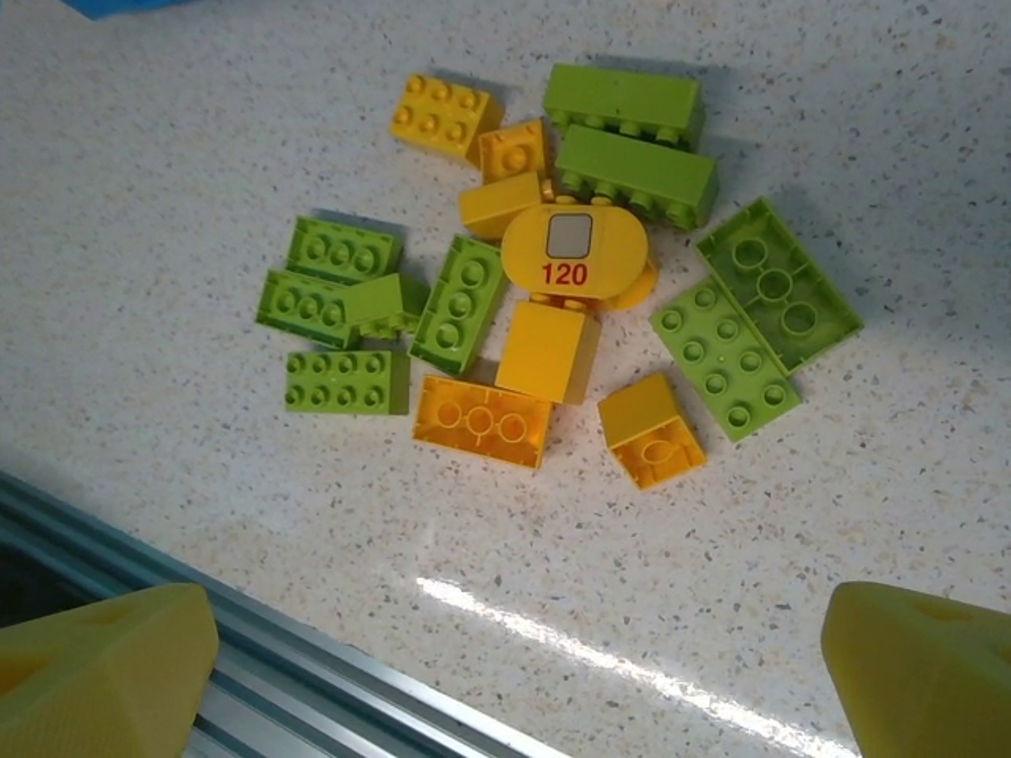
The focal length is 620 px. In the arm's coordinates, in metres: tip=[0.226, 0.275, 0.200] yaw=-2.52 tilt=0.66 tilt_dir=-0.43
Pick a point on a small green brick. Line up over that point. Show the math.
Small green brick: at (465, 299)
Where the gripper would land: (673, 507)
Gap right in the image ≈ -0.094 m
Gap up in the image ≈ 0.098 m
Image right, in the arm's axes = (cos(yaw), sin(yaw)) = (cos(-2.52), sin(-2.52)) = (-0.813, -0.582)
Image up, in the arm's axes = (-sin(yaw), cos(yaw)) = (0.582, -0.813)
Move = gap right × image right + gap up × image up = -0.094 × (-0.813, -0.582) + 0.098 × (0.582, -0.813) = (0.133, -0.025) m
Target = tip + move = (0.226, 0.275) + (0.133, -0.025) = (0.359, 0.250) m
Length of the move = √(0.133² + (-0.025)²) = 0.135 m
Lined up before the move (within 0.02 m)? 0.135 ≥ 0.02, so no
